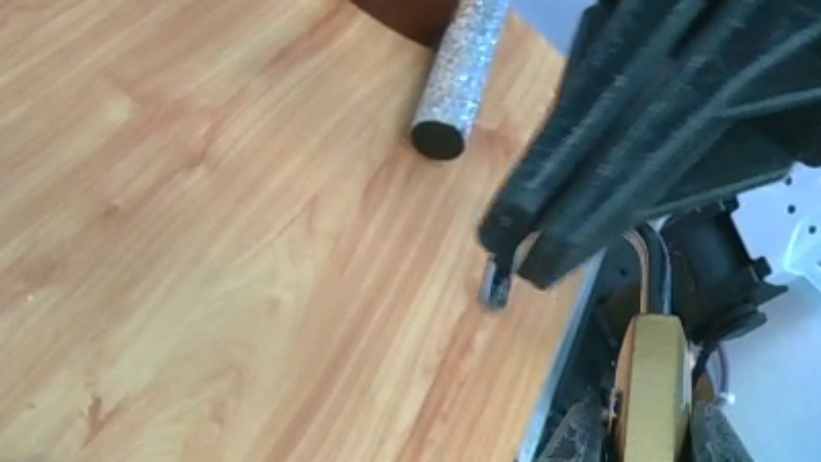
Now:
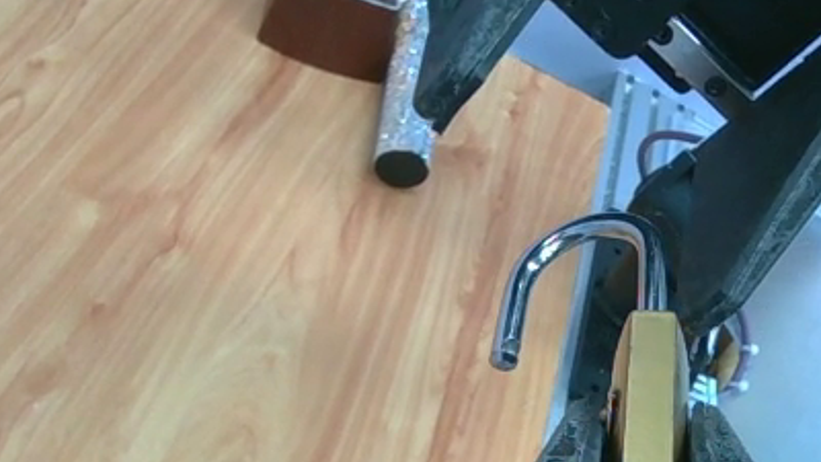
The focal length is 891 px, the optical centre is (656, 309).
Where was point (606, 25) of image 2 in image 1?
moved
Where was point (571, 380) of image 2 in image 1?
[557, 393]
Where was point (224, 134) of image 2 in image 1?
[270, 61]
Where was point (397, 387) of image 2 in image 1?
[391, 359]
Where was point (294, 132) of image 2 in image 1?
[338, 76]
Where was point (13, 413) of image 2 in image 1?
[4, 300]
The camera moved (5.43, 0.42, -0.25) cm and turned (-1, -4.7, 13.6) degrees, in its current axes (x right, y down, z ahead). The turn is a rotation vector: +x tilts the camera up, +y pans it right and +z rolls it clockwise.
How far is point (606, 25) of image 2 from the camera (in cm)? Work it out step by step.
In image 1: it moved, so can't triangulate
Depth ~ 21.3 cm
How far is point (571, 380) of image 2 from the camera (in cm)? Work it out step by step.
In image 1: (557, 393)
Lens distortion: small
With the camera's turn undone = (557, 393) rotated by (1, 4.7, -13.6) degrees = (650, 389)
Disparity in x = 650 - 571 = 79 px
Pixels from centre = 650 - 656 = -6 px
Depth = (focal length * move right - pixels from centre * move ahead) / disparity = (891 * 5.43 - (-6) * (-0.25)) / 79 = (4838.13 - 1.5) / 79 = 4836.63 / 79 = 61.2 cm
